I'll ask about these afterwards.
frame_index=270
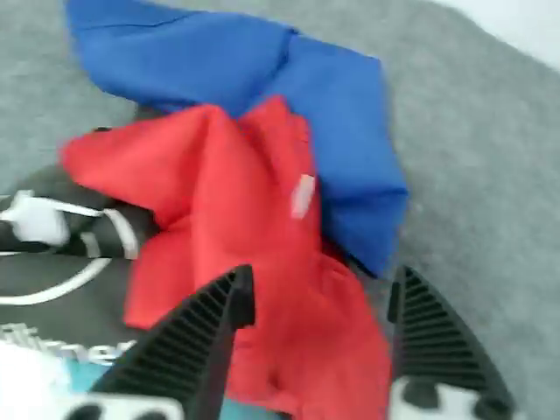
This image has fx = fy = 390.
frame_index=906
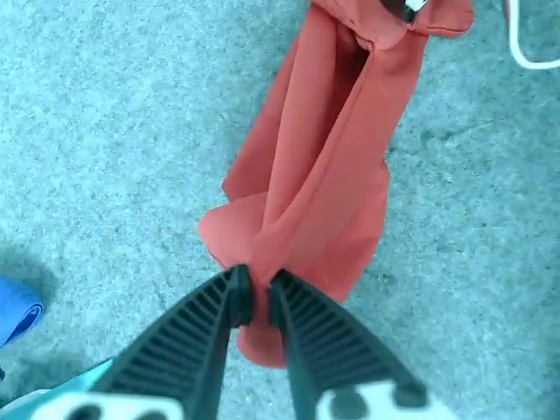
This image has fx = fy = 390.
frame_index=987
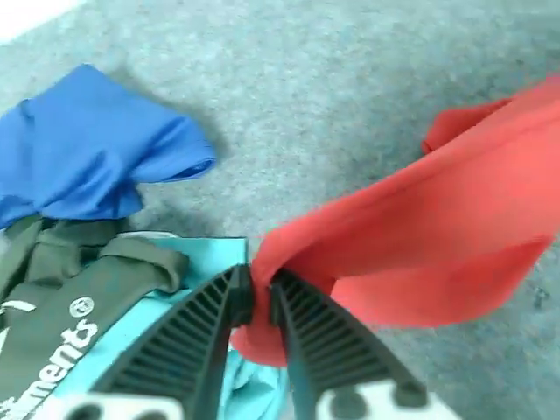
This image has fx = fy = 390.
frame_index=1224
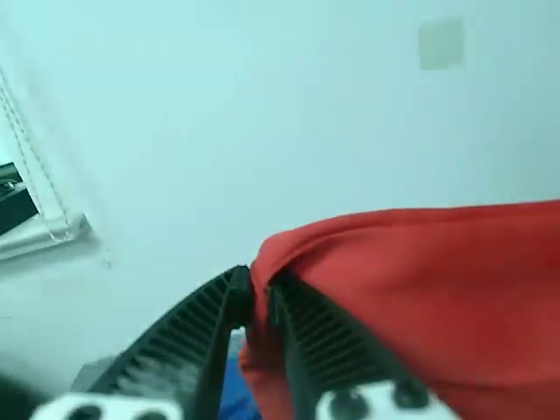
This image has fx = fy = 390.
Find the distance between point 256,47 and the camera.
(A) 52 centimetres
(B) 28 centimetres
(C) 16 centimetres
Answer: A
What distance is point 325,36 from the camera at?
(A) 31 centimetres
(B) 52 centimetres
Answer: B
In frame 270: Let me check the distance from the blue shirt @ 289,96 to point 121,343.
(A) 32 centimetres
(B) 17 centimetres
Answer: B
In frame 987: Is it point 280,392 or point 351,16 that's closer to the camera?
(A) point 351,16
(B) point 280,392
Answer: B
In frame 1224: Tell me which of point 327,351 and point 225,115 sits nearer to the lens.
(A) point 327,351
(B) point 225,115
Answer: A
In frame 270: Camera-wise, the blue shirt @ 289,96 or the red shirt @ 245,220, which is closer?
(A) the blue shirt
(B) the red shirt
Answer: B
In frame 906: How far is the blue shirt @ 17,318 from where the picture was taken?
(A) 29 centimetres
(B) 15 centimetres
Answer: A
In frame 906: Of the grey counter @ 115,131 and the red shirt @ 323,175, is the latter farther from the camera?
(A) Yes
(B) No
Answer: B
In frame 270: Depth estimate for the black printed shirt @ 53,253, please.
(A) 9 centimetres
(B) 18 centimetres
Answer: B
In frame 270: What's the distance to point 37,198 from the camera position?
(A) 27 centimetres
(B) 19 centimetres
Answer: B
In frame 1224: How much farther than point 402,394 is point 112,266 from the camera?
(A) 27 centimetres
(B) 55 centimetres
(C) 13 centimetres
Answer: B
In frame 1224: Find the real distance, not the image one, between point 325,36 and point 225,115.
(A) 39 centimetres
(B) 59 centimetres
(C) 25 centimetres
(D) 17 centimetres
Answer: D
